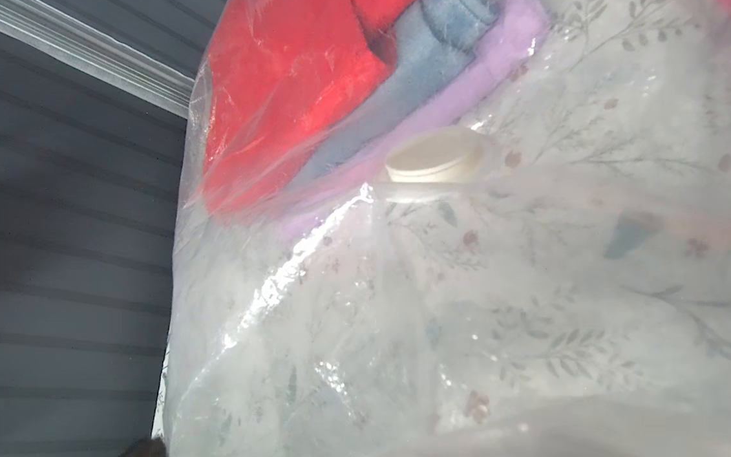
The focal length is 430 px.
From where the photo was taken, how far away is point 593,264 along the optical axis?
0.22 meters

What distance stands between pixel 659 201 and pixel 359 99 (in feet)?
0.59

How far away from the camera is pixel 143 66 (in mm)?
684

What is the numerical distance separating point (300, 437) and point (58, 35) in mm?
632

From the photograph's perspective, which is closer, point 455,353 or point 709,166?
point 709,166

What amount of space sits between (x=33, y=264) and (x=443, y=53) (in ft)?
1.85

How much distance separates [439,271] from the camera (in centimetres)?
27.6

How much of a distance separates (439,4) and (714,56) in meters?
0.14

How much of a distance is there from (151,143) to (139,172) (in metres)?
0.05

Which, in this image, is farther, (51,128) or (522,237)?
(51,128)

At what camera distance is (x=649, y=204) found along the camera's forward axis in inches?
8.51

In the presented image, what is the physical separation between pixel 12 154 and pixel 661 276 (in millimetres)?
702

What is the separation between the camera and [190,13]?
616 millimetres

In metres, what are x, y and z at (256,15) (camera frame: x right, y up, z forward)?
(-0.099, 0.179, 0.386)

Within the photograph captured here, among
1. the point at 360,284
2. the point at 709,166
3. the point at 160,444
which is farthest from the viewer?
the point at 360,284

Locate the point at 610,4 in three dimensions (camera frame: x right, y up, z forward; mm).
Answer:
(145, 124, 257)

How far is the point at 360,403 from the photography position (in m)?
0.30

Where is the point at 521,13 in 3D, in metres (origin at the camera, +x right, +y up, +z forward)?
(0.096, 0.124, 0.266)

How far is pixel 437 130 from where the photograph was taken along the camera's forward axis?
0.966ft

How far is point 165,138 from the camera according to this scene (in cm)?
70.5

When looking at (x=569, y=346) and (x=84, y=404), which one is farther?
(x=84, y=404)

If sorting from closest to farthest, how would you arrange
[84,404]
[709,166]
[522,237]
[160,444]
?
[160,444]
[709,166]
[522,237]
[84,404]

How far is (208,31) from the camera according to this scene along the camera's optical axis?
646 millimetres
